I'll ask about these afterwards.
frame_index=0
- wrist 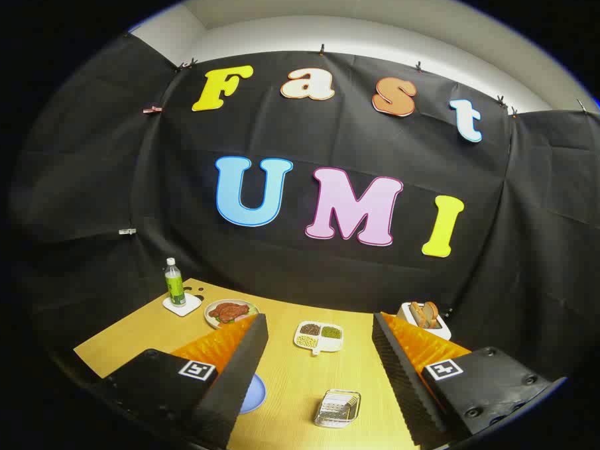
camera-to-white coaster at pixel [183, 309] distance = 69 cm
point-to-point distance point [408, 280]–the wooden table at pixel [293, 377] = 69 cm
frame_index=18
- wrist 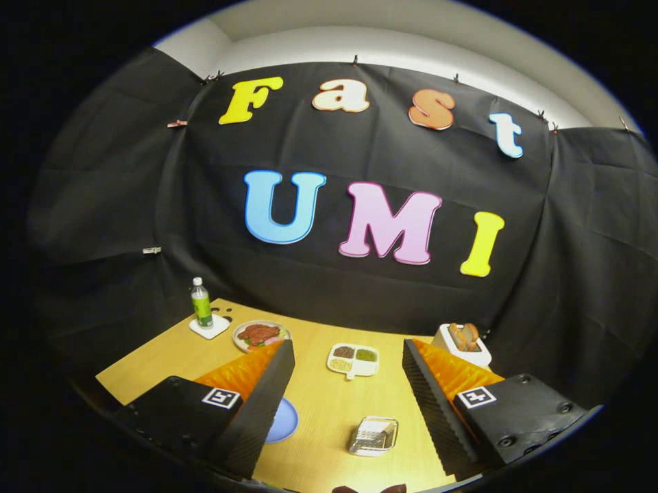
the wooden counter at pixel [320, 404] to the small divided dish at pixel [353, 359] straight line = 22 cm
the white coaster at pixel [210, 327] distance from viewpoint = 70 cm
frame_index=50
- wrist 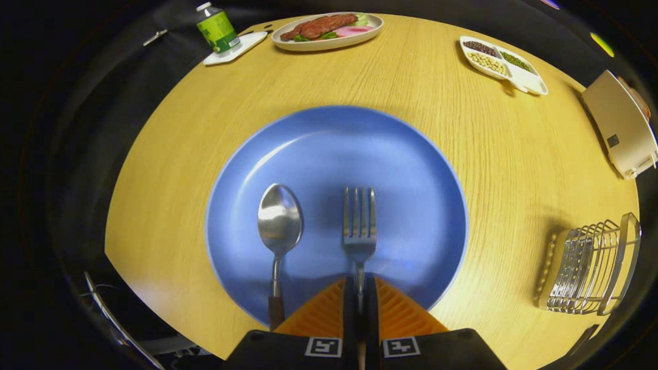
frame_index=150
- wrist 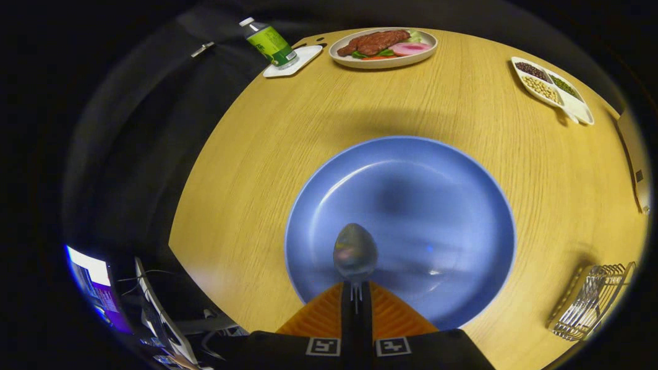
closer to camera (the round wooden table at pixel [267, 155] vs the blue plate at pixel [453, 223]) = the blue plate
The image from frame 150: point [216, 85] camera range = 63 cm
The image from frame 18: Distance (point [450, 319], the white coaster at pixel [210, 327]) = 100 cm
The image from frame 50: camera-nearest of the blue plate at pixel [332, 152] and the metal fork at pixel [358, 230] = the metal fork
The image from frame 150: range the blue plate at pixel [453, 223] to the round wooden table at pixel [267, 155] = 27 cm
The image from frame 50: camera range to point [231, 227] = 18 cm
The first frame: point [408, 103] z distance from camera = 71 cm
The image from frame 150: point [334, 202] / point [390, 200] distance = 6 cm
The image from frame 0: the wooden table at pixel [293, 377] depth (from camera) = 44 cm
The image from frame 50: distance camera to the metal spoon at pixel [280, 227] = 17 cm
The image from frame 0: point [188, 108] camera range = 80 cm
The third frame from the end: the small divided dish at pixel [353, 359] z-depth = 62 cm
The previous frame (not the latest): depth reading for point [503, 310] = 11 cm
